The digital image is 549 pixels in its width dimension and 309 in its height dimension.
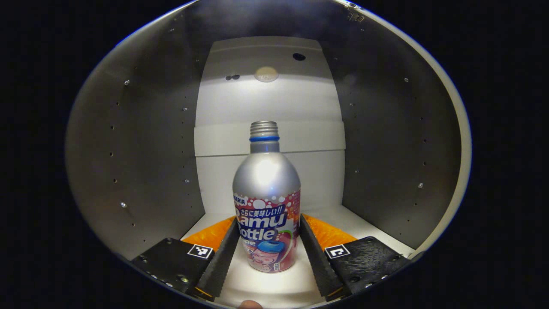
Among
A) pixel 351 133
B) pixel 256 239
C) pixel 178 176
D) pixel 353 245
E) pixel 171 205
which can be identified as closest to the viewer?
pixel 353 245

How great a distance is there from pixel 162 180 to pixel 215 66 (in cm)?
32.9

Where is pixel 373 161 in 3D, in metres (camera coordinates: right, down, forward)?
(0.176, 0.010, 0.193)

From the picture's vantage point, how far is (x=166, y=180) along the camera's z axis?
6.46 inches

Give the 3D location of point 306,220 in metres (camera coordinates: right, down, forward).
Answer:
(0.034, 0.074, 0.123)

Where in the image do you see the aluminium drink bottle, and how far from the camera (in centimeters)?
(266, 206), 9.4 centimeters

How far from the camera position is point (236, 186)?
10.4 cm

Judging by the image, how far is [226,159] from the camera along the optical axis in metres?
0.27

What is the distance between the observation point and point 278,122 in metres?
0.27

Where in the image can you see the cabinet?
(141, 141)

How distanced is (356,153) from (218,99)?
32.4cm

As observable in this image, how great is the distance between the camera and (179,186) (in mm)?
198

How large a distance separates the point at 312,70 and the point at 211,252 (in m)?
0.42

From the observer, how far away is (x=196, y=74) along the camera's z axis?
230mm

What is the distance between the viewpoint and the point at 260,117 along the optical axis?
26.9cm

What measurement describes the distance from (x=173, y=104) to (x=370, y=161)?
36.8 cm

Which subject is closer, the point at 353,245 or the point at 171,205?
the point at 353,245

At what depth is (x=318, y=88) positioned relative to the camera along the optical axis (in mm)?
278
